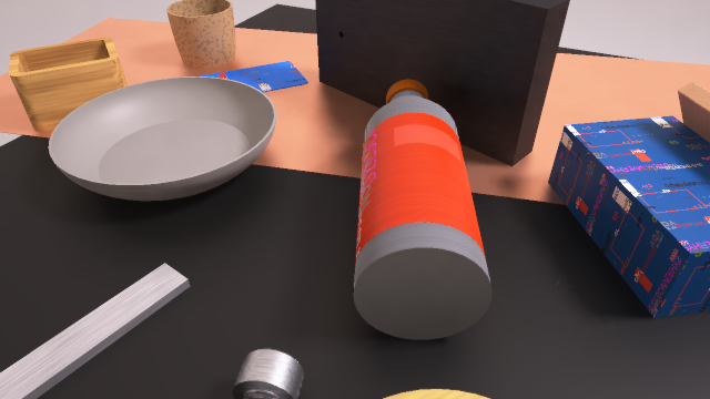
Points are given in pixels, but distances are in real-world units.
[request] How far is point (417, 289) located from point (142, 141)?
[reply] roughly 25 centimetres
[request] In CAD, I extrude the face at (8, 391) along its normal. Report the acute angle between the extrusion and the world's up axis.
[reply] roughly 0°
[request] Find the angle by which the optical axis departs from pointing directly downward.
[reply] roughly 52°
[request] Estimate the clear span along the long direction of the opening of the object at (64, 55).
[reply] roughly 6 centimetres
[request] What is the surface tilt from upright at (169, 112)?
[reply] roughly 51°
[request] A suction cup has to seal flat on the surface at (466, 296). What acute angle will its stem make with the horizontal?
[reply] roughly 0°
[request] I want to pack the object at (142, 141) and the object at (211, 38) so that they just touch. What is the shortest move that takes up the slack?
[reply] roughly 8 centimetres
